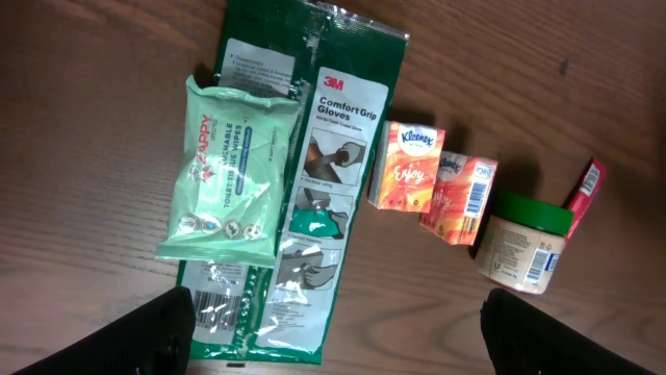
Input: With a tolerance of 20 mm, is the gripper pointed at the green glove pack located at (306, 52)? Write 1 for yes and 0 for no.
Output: 0
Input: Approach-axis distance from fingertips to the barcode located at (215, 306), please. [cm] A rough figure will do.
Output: 13 cm
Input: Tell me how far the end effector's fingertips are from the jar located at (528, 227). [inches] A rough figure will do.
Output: 10 in
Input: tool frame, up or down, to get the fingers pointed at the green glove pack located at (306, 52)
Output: up
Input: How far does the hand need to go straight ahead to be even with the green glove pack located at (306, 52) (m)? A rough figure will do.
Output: 0.20 m
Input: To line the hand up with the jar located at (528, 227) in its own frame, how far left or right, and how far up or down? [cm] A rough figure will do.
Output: 17 cm to the right and 9 cm down
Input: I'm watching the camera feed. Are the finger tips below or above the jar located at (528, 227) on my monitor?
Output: below
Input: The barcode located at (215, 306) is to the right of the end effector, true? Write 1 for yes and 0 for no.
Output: 0
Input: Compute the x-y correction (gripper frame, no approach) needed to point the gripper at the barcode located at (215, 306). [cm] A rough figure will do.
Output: 10 cm to the left and 14 cm down
